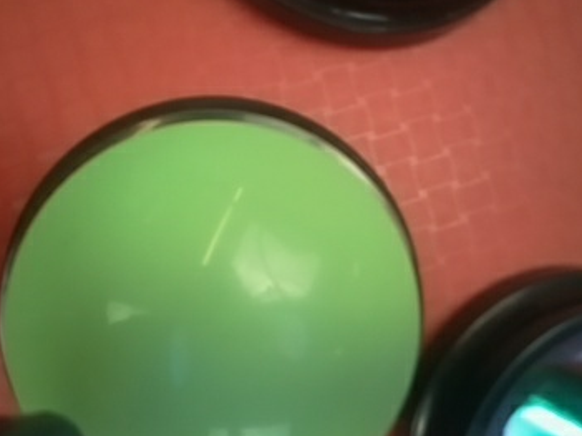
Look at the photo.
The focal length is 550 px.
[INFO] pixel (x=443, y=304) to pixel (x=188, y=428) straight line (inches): 2.7
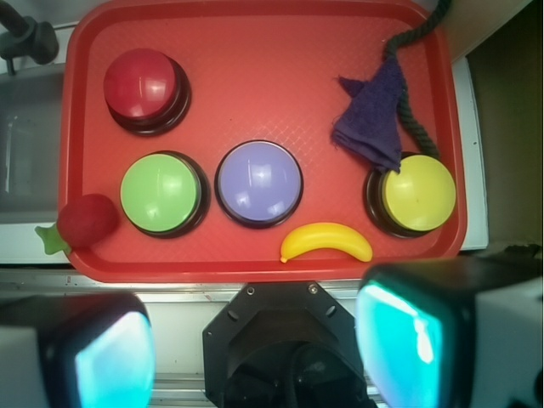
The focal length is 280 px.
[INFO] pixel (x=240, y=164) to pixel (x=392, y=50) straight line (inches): 8.3
